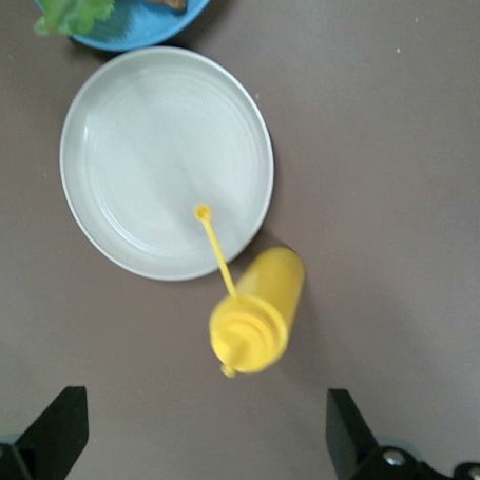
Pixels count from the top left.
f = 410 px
Depth aside, aligning with the blue plate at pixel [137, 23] needs a move of 72 millimetres to the left and 229 millimetres up.
Ignoring sideways offset, the blue plate is ahead of the fingertips along the tool axis by 208 millimetres.
